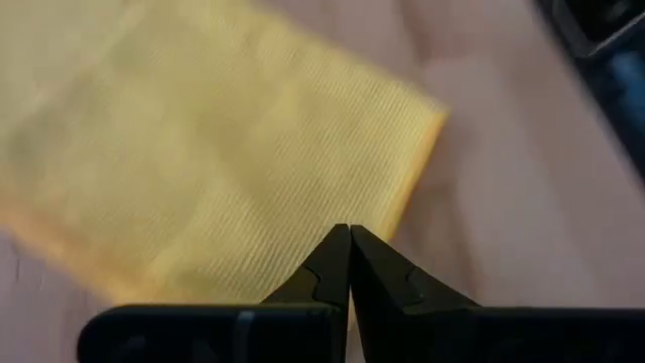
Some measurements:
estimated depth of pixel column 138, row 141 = 5.6 in
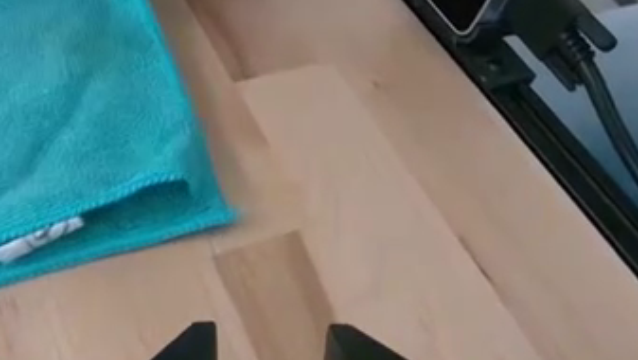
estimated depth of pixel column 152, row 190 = 8.0 in
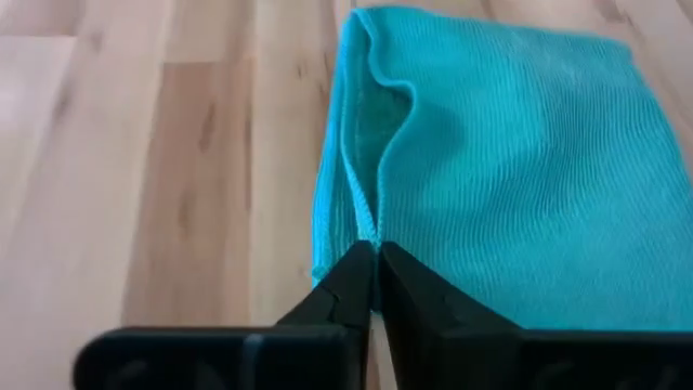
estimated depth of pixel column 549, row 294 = 5.1 in
